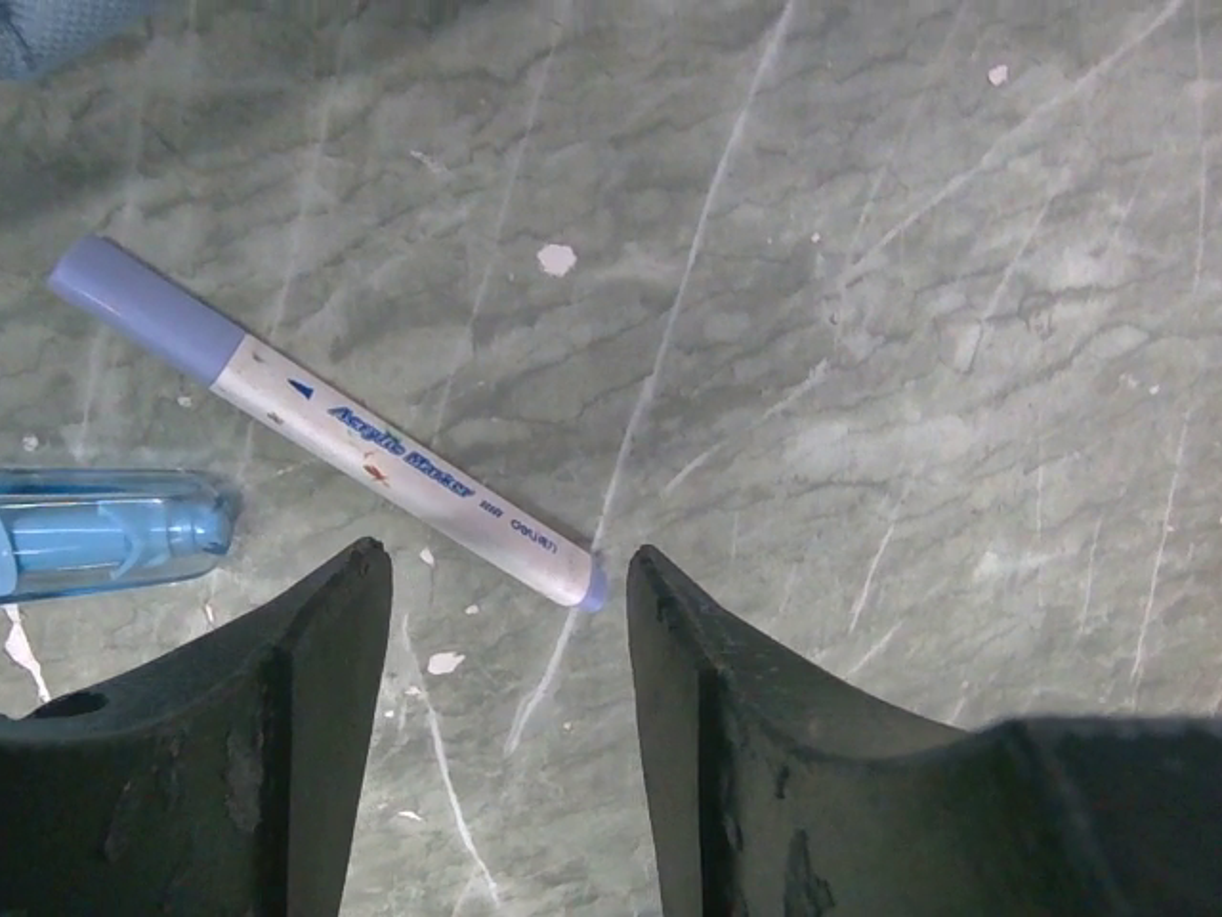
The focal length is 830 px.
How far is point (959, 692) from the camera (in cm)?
23.3
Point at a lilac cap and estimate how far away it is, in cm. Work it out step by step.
Location: (147, 312)
Opposite edges: (65, 256), (227, 361)
Size in pixels = √((227 − 65)² + (361 − 256)²) = 193 px
Actual size ≈ 3.1 cm
Depth = focal length × actual size ÷ size in pixels = 830 × 3.1 ÷ 193 = 13.3 cm
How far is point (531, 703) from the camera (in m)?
0.20
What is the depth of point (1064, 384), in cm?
19.9
